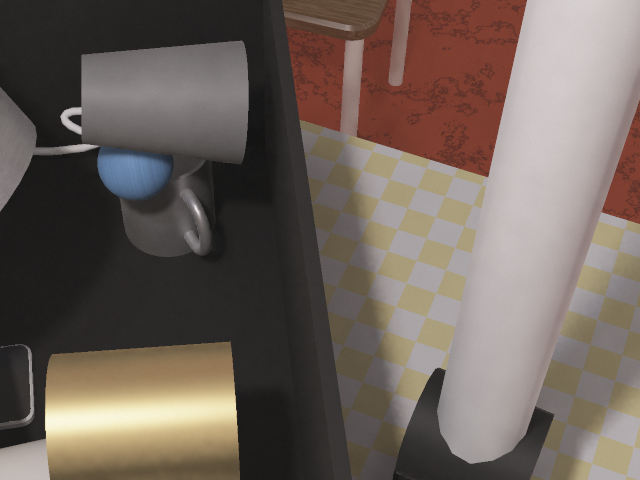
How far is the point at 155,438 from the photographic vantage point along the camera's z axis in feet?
2.16

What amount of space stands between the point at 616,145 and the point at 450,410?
0.24m

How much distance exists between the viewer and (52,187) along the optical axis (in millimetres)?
1008

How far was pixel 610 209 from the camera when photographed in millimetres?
2081

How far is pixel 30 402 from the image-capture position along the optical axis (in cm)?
86.1

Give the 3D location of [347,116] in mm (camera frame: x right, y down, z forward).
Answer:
(44, -197, 1826)

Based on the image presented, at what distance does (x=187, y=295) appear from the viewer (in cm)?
93.8

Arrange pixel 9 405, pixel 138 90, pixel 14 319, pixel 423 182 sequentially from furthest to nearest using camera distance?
pixel 423 182 → pixel 14 319 → pixel 9 405 → pixel 138 90

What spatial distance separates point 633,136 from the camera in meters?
2.20

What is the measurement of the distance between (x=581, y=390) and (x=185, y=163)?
0.38 metres

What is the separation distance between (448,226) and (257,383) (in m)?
0.23

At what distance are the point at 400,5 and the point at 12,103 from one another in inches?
57.82

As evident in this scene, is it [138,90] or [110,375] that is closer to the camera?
[110,375]

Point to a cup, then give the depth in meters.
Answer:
(168,100), 0.783 meters

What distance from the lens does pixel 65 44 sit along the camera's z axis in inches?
36.53

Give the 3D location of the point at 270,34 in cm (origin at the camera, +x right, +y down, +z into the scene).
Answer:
(-3.7, -15.4, 85.5)

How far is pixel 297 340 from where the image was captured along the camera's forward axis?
2.631ft

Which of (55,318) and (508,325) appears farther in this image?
(55,318)
